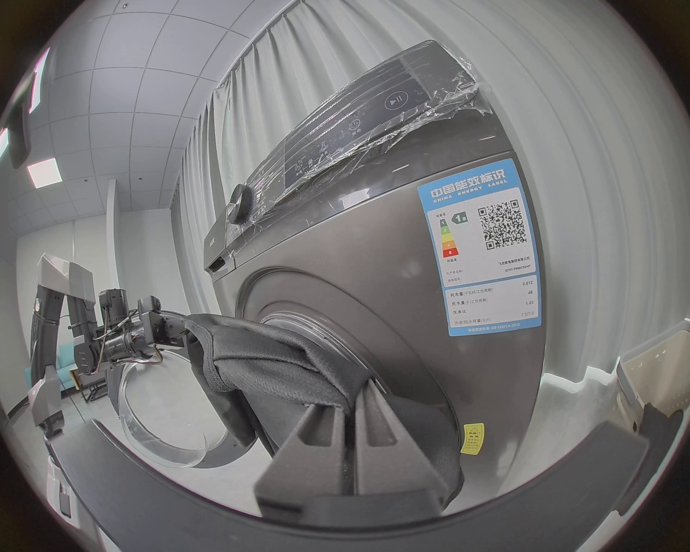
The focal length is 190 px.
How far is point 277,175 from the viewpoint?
18.5 centimetres

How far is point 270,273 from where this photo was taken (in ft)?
0.818

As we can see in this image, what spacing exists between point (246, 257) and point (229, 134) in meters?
1.564

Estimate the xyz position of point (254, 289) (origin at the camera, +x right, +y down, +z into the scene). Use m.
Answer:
(-0.153, 0.023, 0.295)

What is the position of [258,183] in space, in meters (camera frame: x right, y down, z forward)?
(-0.114, -0.120, 0.216)

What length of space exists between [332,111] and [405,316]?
19.2 cm

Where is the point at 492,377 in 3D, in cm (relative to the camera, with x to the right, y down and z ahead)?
(11.1, 7.8, 10.7)

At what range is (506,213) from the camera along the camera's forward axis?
3.43 inches

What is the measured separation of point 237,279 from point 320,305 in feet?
0.627

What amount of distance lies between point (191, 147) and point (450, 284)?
107.96 inches

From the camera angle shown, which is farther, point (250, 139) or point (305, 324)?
point (250, 139)

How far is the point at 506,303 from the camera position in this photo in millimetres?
96

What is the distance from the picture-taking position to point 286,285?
0.237 metres

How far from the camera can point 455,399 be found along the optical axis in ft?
0.416

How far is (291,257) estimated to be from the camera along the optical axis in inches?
7.92

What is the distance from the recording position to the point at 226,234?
0.288 meters

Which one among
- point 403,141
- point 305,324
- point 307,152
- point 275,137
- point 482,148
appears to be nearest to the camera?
point 482,148

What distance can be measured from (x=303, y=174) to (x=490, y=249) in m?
0.161

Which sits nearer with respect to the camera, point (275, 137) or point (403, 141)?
point (403, 141)

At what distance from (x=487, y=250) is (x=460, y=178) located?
49mm

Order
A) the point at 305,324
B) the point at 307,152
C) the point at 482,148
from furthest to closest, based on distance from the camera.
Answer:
the point at 305,324 > the point at 307,152 > the point at 482,148

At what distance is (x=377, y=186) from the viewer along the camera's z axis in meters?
0.129

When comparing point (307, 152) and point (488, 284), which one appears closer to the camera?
point (488, 284)
